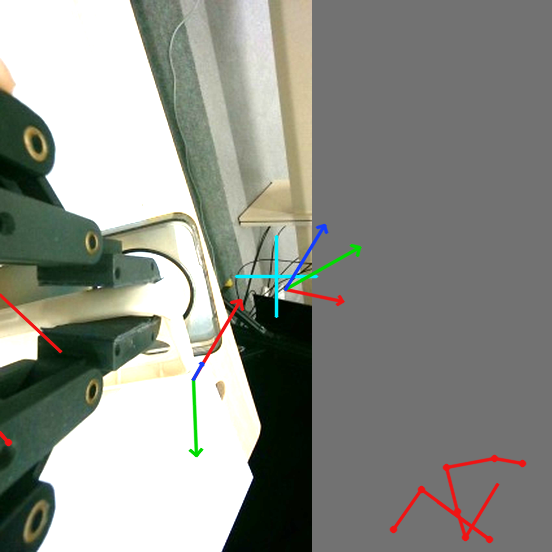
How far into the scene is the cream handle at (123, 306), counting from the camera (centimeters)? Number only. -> 9.7
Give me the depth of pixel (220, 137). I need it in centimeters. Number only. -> 149.6
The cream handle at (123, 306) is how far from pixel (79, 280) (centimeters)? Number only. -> 2.3
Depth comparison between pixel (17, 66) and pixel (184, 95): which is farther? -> pixel (184, 95)
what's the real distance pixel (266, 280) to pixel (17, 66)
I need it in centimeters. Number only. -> 206.5
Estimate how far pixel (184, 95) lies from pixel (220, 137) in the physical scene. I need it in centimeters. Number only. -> 32.3
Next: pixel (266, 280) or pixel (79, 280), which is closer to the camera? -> pixel (79, 280)
